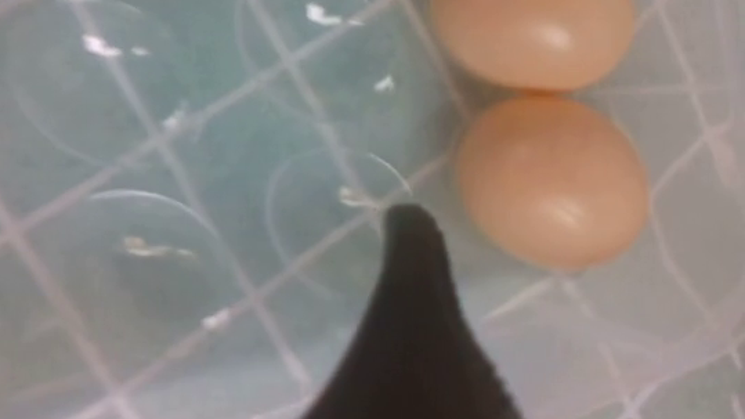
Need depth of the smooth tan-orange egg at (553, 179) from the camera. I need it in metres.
0.210 m
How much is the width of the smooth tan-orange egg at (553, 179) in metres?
0.048 m
